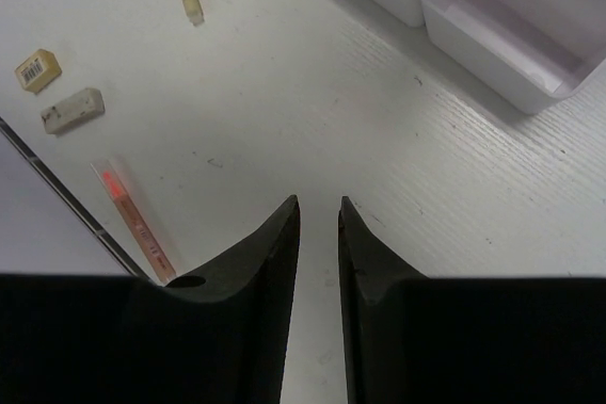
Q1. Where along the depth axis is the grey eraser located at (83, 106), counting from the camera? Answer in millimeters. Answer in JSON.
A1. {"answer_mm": 340}

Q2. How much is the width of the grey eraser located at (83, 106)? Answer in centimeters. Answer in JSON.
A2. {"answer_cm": 2.3}

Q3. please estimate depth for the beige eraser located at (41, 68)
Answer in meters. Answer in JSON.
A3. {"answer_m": 0.351}

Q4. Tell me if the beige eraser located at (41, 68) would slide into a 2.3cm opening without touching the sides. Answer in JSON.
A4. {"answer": false}

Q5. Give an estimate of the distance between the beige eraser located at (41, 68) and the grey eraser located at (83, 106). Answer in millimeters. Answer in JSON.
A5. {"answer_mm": 56}

